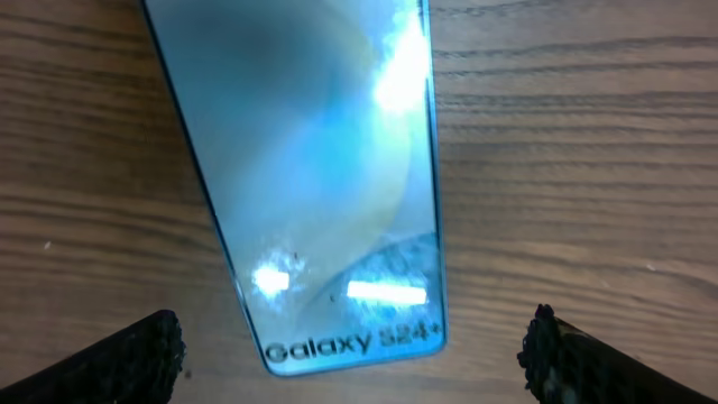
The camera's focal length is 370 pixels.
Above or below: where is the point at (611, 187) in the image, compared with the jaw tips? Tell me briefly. The point at (611, 187) appears above the jaw tips in the image.
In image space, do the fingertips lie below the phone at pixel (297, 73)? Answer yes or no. Yes.
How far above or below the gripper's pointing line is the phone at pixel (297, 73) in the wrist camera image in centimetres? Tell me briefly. Roughly 6.0cm up.
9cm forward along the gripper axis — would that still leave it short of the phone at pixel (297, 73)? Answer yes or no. No.
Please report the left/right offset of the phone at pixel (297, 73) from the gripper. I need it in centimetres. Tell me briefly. 1.7cm to the left.
